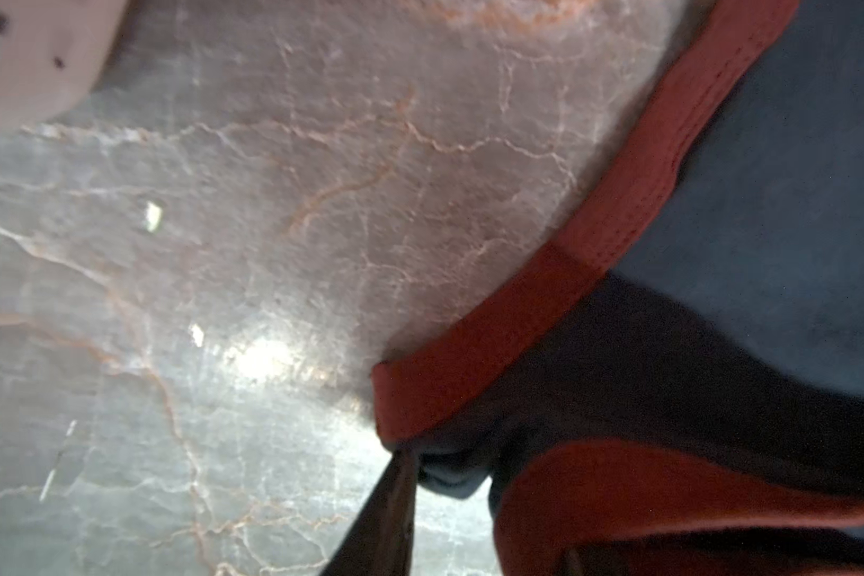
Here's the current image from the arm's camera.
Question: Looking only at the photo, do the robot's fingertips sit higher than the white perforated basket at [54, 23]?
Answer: No.

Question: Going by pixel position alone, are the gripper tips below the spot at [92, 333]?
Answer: Yes.

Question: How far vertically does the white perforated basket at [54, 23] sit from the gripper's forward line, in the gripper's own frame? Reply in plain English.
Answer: Offset is 95 mm up.

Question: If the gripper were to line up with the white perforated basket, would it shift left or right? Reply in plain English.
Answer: From what I can see, left.

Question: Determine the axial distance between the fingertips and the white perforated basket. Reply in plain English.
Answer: About 24 mm along the axis.

